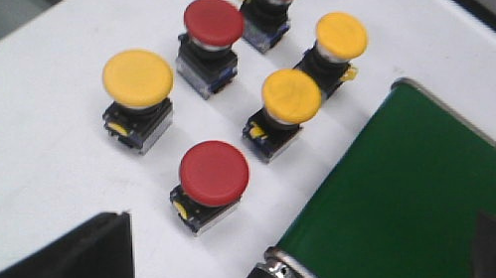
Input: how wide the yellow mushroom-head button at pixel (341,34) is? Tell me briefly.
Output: Approximately 3.6 cm.
